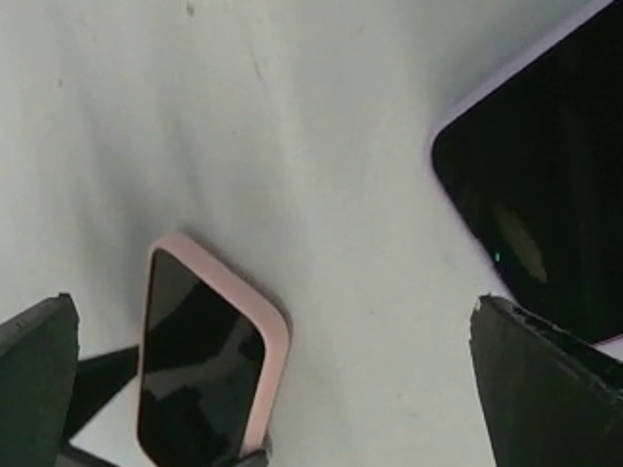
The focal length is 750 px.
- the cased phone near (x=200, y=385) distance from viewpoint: 33.6 cm.
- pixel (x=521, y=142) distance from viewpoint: 18.9 cm.
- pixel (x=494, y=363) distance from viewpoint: 13.5 cm.
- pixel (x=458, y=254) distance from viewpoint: 22.9 cm.
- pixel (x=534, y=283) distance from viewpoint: 20.1 cm.
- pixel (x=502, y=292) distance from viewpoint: 22.4 cm.
